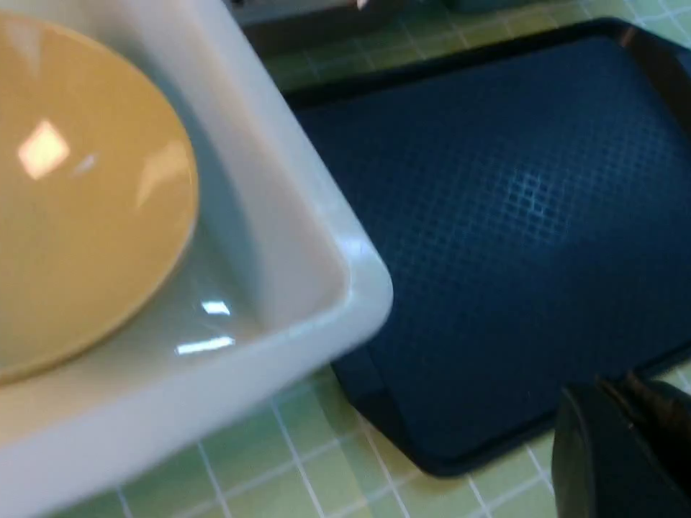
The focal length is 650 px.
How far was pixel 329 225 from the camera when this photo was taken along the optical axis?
0.302m

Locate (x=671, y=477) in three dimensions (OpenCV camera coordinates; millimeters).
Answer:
(42, 28, 83)

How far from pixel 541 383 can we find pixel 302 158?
0.246m

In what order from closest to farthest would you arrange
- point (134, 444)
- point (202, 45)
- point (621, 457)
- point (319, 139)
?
point (621, 457), point (134, 444), point (202, 45), point (319, 139)

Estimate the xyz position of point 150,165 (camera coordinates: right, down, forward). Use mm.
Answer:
(-111, -53, 377)

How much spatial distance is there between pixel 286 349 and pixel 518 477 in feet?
0.729

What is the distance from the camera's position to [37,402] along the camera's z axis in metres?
0.376

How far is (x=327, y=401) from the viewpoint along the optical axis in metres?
0.411

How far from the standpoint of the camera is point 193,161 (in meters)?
0.362

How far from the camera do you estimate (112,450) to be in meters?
0.245

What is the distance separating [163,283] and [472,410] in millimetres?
225

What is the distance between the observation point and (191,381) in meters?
0.262

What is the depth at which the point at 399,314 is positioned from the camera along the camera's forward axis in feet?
1.461

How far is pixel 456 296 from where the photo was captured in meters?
0.460

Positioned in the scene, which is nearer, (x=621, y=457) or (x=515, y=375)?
(x=621, y=457)

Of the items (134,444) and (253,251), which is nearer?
(134,444)

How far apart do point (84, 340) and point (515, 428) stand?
278 mm

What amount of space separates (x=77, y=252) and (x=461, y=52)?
1.163 feet

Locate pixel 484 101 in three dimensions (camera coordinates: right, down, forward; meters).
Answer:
(0.116, -0.132, 0.541)

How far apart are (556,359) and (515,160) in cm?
16.6

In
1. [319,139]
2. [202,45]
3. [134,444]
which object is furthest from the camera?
[319,139]

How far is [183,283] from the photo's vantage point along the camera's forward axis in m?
0.424
